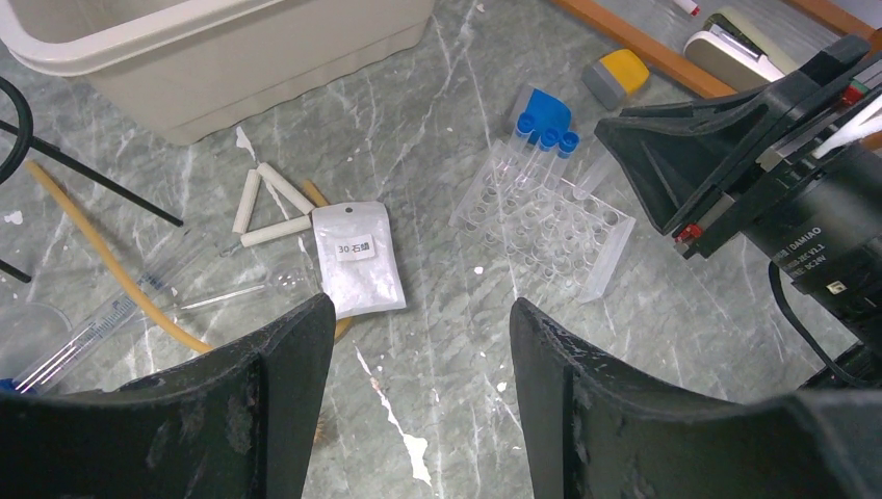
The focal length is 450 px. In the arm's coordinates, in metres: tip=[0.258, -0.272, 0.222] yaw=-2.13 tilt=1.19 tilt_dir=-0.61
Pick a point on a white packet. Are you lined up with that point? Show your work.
White packet: at (351, 224)
Going straight down, the gripper lands at: (397, 354)
Gap right in the picture ≈ -0.042 m
Gap up in the picture ≈ 0.099 m
Picture right, in the arm's axes = (cos(yaw), sin(yaw)) = (cos(-2.13), sin(-2.13)) = (-0.531, -0.848)
Picture up, in the arm's axes = (-sin(yaw), cos(yaw)) = (0.848, -0.531)
Move = gap right × picture right + gap up × picture up = -0.042 × (-0.531, -0.848) + 0.099 × (0.848, -0.531) = (0.106, -0.017) m
Goal = tip + move = (0.258, -0.272) + (0.106, -0.017) = (0.364, -0.289) m
Length of the move = √(0.106² + (-0.017)²) = 0.107 m
Lined up (within 0.02 m)? 0.107 ≥ 0.02, so no
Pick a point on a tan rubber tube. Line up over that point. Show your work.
Tan rubber tube: at (34, 171)
Going straight down, the gripper lands at: (397, 354)
Gap right in the picture ≈ -0.290 m
Gap up in the picture ≈ 0.132 m
Picture right, in the arm's axes = (cos(yaw), sin(yaw)) = (cos(-2.13), sin(-2.13)) = (-0.531, -0.848)
Picture up, in the arm's axes = (-sin(yaw), cos(yaw)) = (0.848, -0.531)
Move = gap right × picture right + gap up × picture up = -0.290 × (-0.531, -0.848) + 0.132 × (0.848, -0.531) = (0.266, 0.176) m
Goal = tip + move = (0.258, -0.272) + (0.266, 0.176) = (0.524, -0.096) m
Length of the move = √(0.266² + 0.176²) = 0.319 m
Lined up before the move (within 0.02 m)? 0.319 ≥ 0.02, so no
